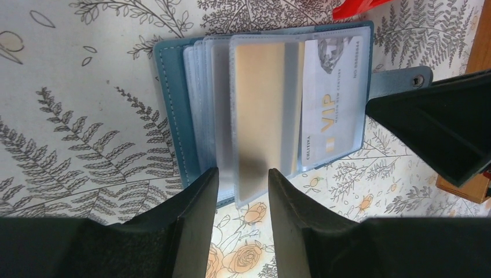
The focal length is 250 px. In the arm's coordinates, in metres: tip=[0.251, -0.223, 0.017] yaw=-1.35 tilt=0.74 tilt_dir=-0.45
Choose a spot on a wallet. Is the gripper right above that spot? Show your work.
Wallet: at (268, 91)
Where the gripper would land: (243, 172)
Error right in the image ≈ 0.014 m
Error up in the image ≈ 0.047 m
Image right, in the arm's axes = (cos(yaw), sin(yaw)) = (cos(-1.35), sin(-1.35)) = (0.219, -0.976)
Image up, in the arm's axes = (-sin(yaw), cos(yaw)) = (0.976, 0.219)
Move = error right × image right + error up × image up = 0.014 × (0.219, -0.976) + 0.047 × (0.976, 0.219) = (0.049, -0.003) m
New position = tip + move = (0.251, -0.223) + (0.049, -0.003) = (0.300, -0.226) m
Length of the move = √(0.049² + (-0.003)²) = 0.049 m
Lined up (within 0.02 m)? 0.049 ≥ 0.02, so no
